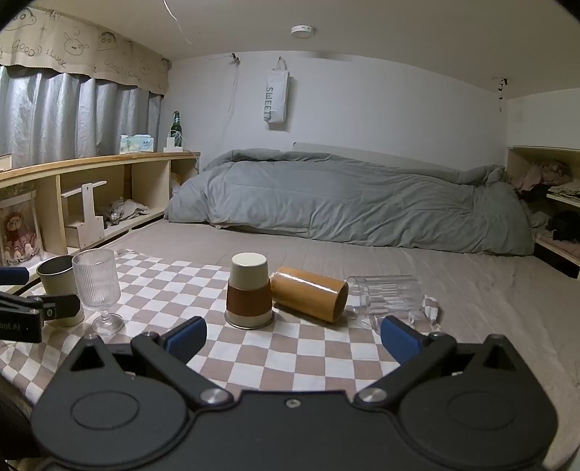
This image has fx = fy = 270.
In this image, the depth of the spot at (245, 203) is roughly 111.3 centimeters.
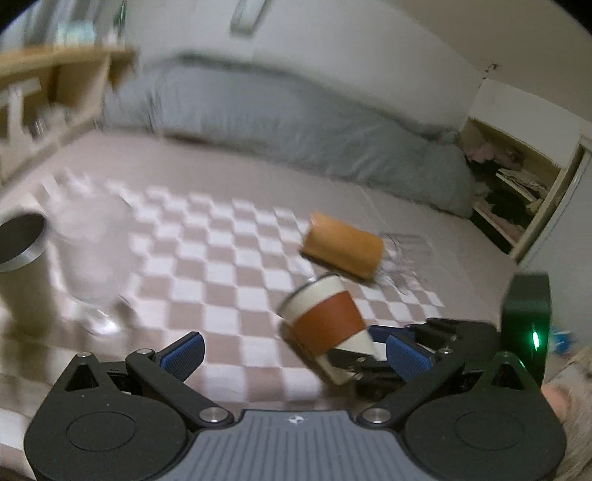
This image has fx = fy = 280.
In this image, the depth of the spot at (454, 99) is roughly 127.0 centimeters.
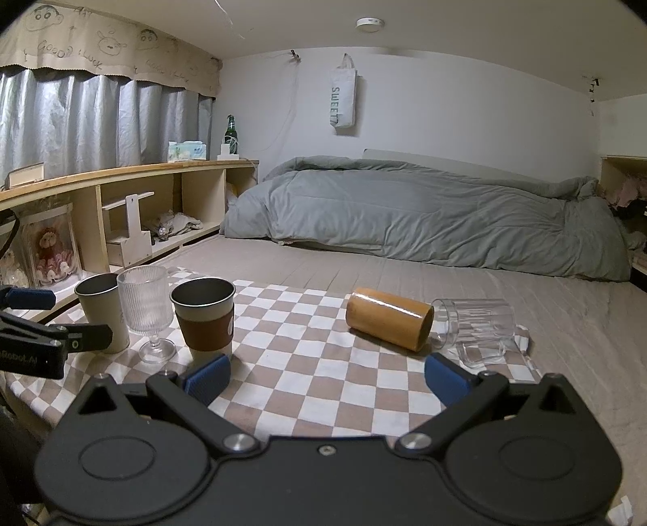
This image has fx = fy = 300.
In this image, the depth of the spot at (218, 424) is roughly 6.2 centimeters.
